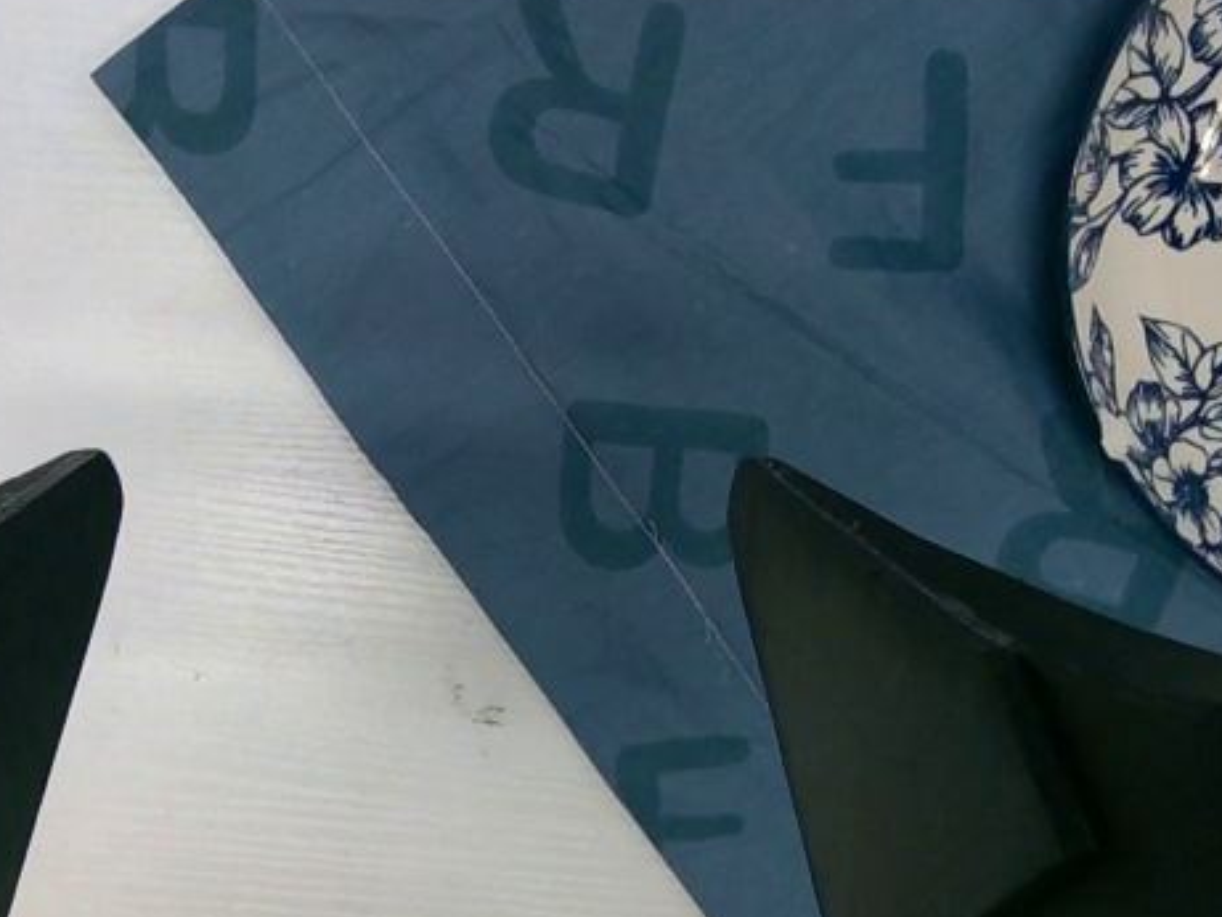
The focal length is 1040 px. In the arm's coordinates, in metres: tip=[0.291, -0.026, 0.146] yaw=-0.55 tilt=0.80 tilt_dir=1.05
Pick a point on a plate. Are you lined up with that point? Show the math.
Plate: at (1194, 197)
Spot straight below the gripper: (455, 381)
Offset right in the picture ≈ 0.186 m
Offset up in the picture ≈ 0.049 m
Picture right, in the arm's axes = (cos(yaw), sin(yaw)) = (cos(-0.55), sin(-0.55)) = (0.853, -0.523)
Picture up, in the arm's axes = (-sin(yaw), cos(yaw)) = (0.523, 0.853)
Move = offset right × picture right + offset up × picture up = 0.186 × (0.853, -0.523) + 0.049 × (0.523, 0.853) = (0.184, -0.055) m
Target = tip + move = (0.291, -0.026) + (0.184, -0.055) = (0.475, -0.081) m
Distance to move = √(0.184² + (-0.055)²) = 0.192 m
Lined up (within 0.02 m)? 0.192 ≥ 0.02, so no
